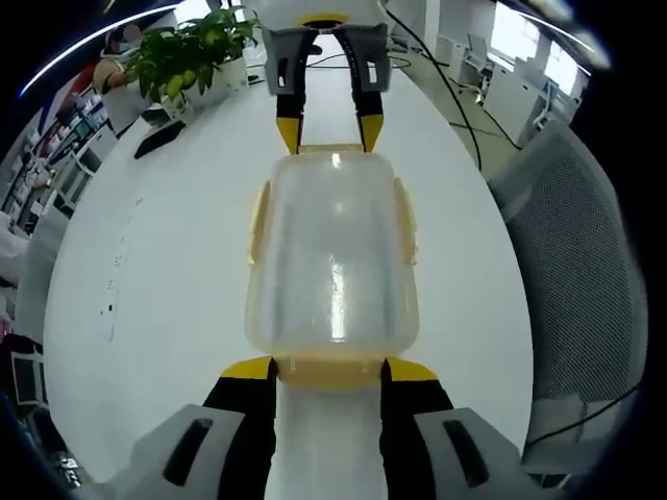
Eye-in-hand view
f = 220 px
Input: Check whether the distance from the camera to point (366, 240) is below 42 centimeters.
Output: Yes.
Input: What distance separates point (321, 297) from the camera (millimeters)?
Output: 187 millimeters, roughly.
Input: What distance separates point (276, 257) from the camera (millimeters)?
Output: The depth is 193 millimeters.
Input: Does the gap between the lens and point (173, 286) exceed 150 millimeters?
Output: Yes.
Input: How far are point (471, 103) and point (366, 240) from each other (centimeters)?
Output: About 323.9 centimeters, straight-line.
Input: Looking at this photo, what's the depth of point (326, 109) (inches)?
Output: Close to 13.8 inches.
